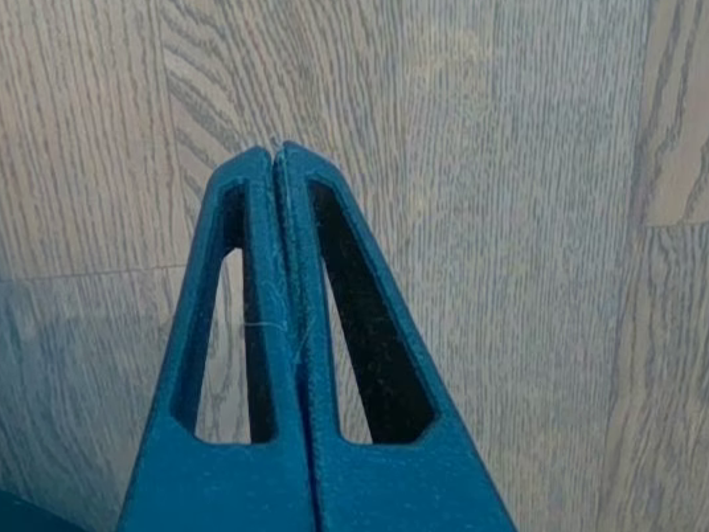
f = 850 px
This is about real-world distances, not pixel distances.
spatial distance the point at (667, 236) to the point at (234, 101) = 10.1 in.
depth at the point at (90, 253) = 19.2 in.
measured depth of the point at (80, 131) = 17.8 in.
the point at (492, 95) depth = 18.4 in.
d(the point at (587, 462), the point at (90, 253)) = 13.6 in.
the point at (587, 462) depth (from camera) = 23.2 in.
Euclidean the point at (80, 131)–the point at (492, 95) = 8.9 in.
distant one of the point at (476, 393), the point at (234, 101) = The point at (476, 393).
